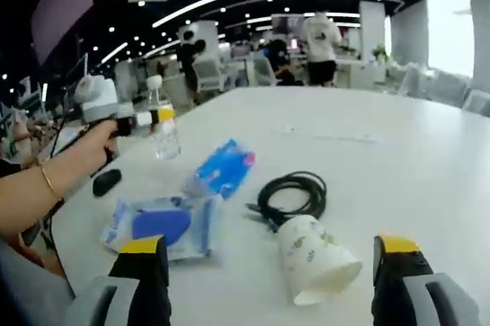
Imagine showing someone this image flipped left-to-right; which object would they see farther left, the paper cup or the blue packet @ x=223, y=167?
[1] the blue packet [2] the paper cup
=> [2]
Making a collage where they overlap and the real depth order is kept, which of the paper cup or the black mouse goes behind?
[1] the black mouse [2] the paper cup
=> [1]
If arms enter from the left and right edges of the photo and the nearer arm always does the grasp, should the right arm take the black mouse?
[1] no [2] yes
=> [1]
If the blue packet @ x=223, y=167 were knocked directly away from the paper cup, would it slide toward the left or right edge of the picture?
[1] left [2] right
=> [1]
Between saying the black mouse is on the photo's right and saying it is on the photo's left, which is accurate, the second or the first?
[1] the second [2] the first
=> [1]
